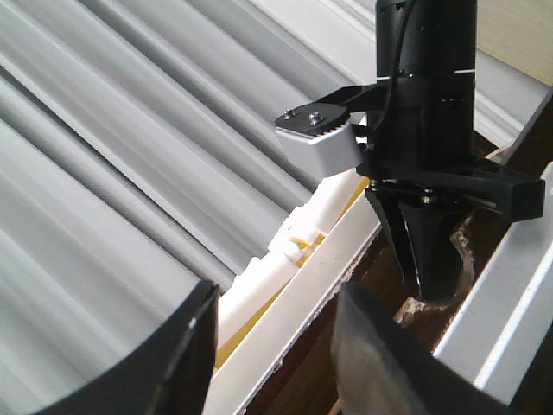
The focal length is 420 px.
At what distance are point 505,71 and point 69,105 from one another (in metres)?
0.972

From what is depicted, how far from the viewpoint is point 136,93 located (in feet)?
2.924

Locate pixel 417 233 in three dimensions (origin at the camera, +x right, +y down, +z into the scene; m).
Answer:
(0.077, 0.025, 0.234)

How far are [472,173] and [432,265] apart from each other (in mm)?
53

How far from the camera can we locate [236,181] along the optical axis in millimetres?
840

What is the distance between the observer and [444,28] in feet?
0.722

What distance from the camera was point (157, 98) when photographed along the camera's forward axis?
0.890 m

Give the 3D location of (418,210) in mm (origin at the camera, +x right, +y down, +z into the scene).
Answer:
(77, 12, 232)

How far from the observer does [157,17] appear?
96.0cm

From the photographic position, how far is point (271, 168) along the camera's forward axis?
34.25 inches

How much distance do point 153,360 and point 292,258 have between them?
0.847 feet

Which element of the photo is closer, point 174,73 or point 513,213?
point 513,213

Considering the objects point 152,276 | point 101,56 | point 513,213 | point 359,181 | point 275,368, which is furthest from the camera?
point 101,56

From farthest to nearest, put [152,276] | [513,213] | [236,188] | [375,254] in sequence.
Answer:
[236,188], [152,276], [375,254], [513,213]

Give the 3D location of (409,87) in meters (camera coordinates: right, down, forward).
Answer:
(0.072, -0.054, 0.231)

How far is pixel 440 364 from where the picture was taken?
7.1 cm

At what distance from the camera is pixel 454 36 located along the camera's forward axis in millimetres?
222

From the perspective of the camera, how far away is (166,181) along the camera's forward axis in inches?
33.34

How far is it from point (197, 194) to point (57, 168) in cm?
26.0

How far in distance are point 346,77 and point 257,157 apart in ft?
0.961

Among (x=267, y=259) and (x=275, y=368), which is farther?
(x=267, y=259)

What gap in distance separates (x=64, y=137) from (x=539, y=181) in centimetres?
81.9

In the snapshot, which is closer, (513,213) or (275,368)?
(513,213)
